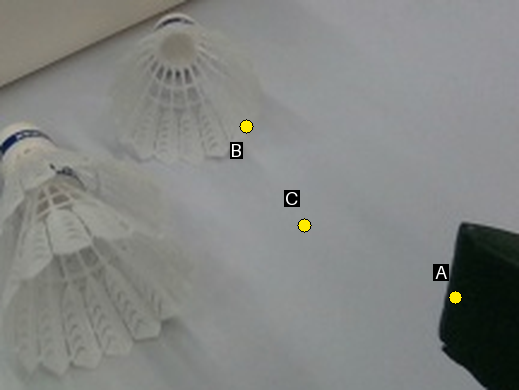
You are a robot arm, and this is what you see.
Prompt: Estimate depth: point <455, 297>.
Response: 9.4 centimeters.

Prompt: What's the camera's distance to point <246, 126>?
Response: 25.1 centimeters.

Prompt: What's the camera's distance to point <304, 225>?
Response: 22.5 centimeters.

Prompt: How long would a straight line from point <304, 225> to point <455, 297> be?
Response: 13.1 centimeters.

